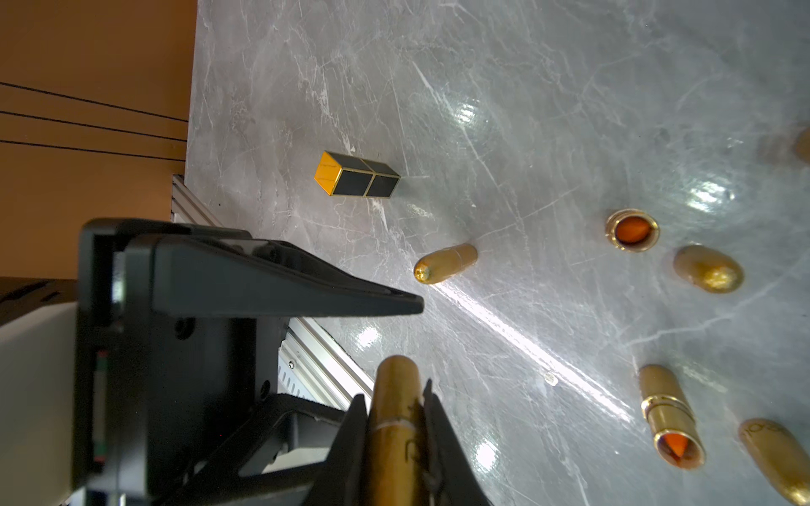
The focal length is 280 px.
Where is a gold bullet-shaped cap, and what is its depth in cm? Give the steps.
Pixel: (665, 406)
Edge pixels: (651, 364), (687, 469)
Apparent span = √((687 - 651)² + (469 - 364)²) = 111 px
True span ≈ 5.5 cm
Distance from the camera = focal length × true span / apparent span = 280 × 5.5 / 111 = 13.9 cm
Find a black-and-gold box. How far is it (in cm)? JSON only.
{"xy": [350, 176], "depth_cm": 20.9}
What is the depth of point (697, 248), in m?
0.15
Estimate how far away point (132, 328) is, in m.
0.08
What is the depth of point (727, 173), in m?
0.14
